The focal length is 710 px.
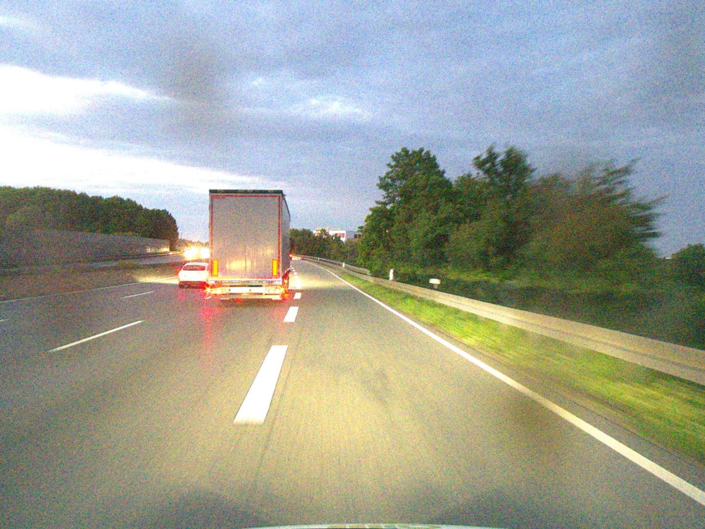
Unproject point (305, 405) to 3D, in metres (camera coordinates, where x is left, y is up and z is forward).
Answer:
(0.51, -1.46, 7.71)

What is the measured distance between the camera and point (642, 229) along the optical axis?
2045cm

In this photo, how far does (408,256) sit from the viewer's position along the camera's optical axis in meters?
55.6

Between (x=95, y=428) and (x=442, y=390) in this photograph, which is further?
(x=442, y=390)

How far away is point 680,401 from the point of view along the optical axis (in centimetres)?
692

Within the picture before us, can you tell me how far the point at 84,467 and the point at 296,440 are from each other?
1.76 metres

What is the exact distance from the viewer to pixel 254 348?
42.1 feet

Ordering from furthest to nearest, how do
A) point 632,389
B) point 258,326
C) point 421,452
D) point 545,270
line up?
point 545,270
point 258,326
point 632,389
point 421,452

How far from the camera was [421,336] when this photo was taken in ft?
50.1

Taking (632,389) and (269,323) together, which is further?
(269,323)

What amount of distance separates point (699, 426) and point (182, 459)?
4.48m

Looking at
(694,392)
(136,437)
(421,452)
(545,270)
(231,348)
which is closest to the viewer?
(421,452)

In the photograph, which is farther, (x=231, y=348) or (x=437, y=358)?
(x=231, y=348)

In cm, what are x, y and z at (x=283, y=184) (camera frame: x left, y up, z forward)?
(228, 254, 2355)

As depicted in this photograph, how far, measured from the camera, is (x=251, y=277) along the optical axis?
84.3 feet

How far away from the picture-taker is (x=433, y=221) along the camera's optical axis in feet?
155

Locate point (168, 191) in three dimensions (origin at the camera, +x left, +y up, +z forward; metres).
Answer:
(5.99, 2.28, 23.17)

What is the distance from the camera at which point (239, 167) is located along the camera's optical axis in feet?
76.9

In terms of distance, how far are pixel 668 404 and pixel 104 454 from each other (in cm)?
519

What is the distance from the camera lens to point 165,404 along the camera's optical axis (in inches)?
305

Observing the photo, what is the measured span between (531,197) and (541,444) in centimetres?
2360

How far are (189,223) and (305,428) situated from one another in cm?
1760

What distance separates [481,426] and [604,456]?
50.2 inches
